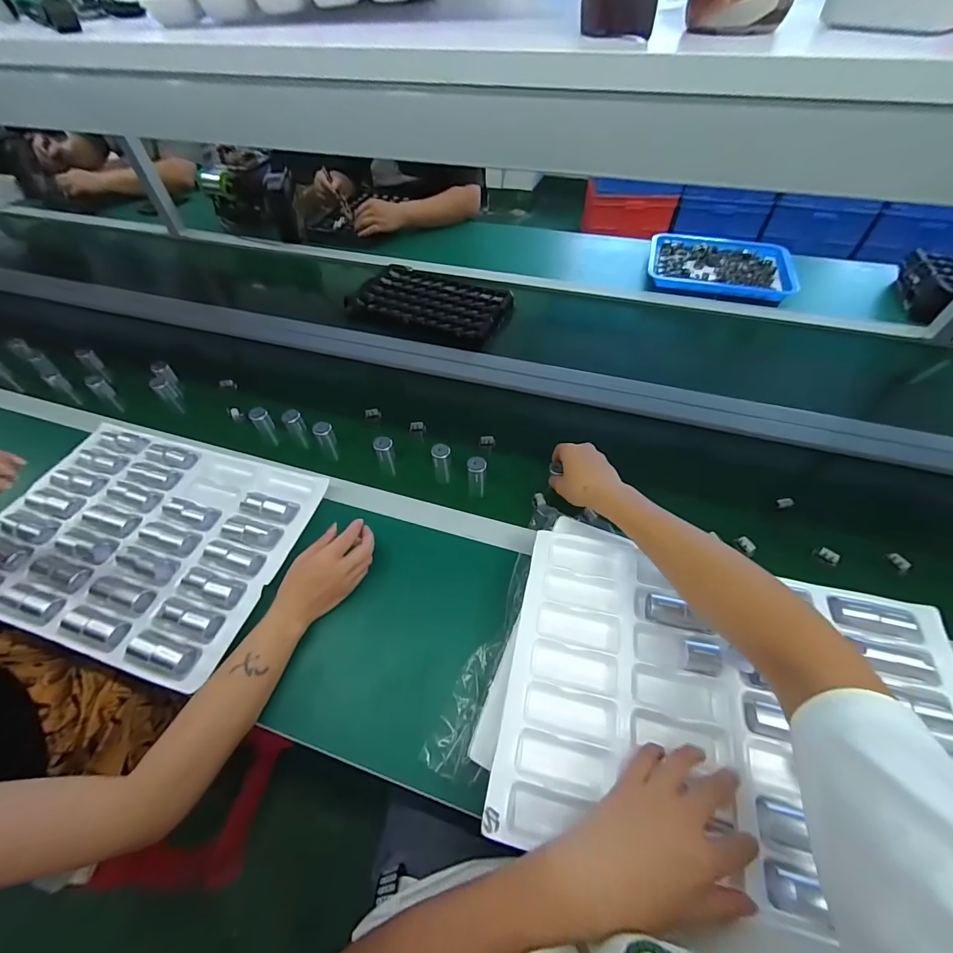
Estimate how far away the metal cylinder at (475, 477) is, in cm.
67.5
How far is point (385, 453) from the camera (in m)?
0.685
